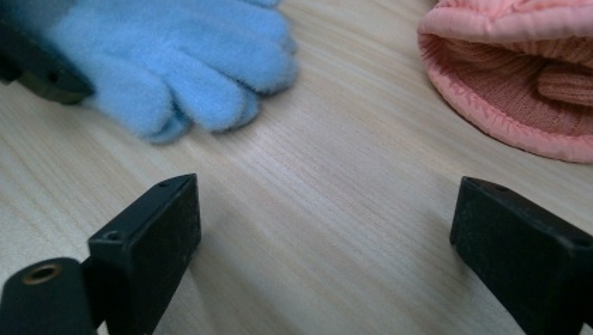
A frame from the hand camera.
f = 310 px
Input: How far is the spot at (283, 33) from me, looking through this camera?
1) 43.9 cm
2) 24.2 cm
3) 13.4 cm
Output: 3
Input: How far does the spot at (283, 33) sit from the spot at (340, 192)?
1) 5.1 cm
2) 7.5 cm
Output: 2
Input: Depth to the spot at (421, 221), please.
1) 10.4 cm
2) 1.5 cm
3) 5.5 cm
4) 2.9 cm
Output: 1
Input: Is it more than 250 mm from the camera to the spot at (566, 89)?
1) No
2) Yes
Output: 1
